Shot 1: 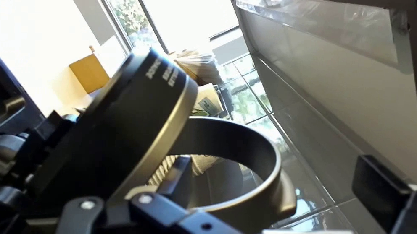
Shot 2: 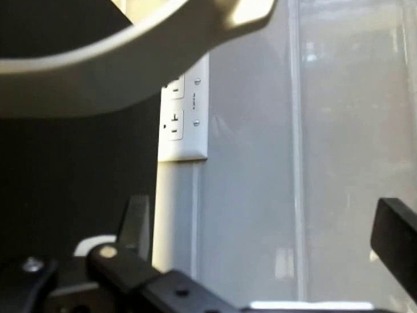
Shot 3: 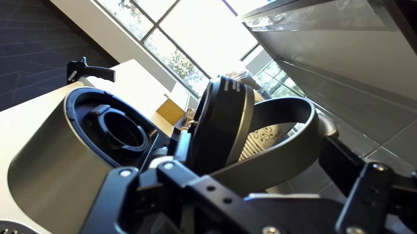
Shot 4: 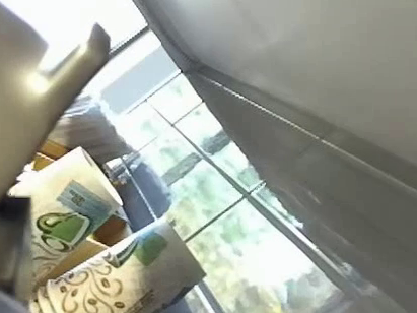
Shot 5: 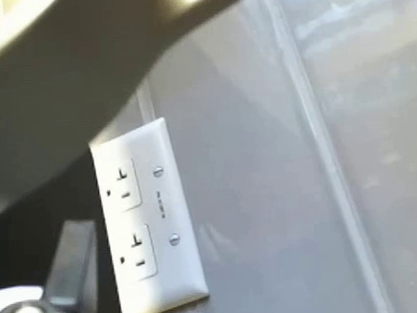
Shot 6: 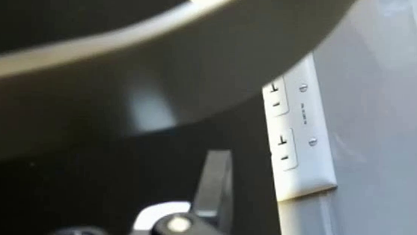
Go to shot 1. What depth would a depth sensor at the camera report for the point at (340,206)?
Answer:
Roughly 19.9 inches
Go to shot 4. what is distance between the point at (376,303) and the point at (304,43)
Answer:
Roughly 10.7 inches
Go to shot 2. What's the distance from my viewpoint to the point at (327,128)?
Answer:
Roughly 16.0 inches
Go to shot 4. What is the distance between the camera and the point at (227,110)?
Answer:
Roughly 48.1 inches
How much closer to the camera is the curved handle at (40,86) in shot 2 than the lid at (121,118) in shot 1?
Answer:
1.2 inches
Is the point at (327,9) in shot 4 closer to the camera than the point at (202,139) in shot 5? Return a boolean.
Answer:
False
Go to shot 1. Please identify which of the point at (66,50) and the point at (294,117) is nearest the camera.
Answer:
The point at (294,117)
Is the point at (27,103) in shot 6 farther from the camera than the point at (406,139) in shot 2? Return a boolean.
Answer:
False
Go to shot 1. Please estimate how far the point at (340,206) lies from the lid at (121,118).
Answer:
Roughly 18.7 inches
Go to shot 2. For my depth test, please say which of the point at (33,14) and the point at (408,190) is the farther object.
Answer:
The point at (408,190)
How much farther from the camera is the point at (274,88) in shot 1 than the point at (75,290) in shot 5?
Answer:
36.3 inches
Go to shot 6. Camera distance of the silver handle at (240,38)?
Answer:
Roughly 3.6 inches
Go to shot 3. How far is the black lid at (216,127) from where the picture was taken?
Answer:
Roughly 7.6 inches
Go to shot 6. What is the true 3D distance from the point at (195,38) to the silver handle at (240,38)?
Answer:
Roughly 0.3 inches
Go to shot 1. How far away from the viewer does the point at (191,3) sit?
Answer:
Roughly 154.9 inches
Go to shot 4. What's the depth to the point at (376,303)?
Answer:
Roughly 24.4 inches
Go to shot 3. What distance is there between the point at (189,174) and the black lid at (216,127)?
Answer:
Roughly 3.4 inches
